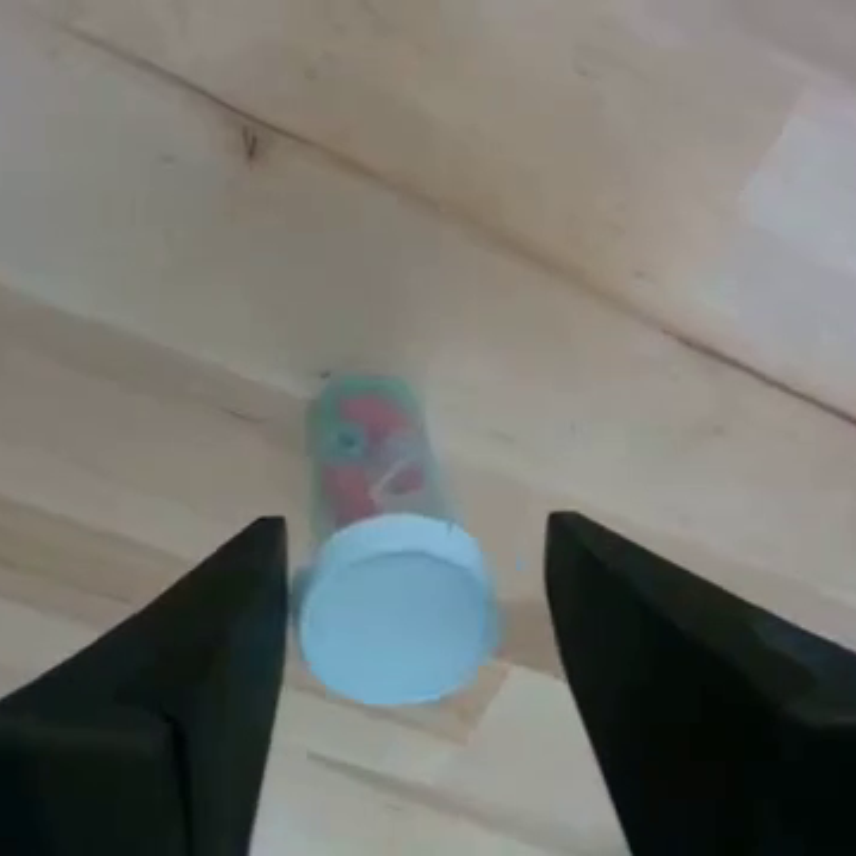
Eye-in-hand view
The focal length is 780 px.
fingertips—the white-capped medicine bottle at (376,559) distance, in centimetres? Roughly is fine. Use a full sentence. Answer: From the end effector fingertips to the white-capped medicine bottle at (376,559) it is 2 cm.
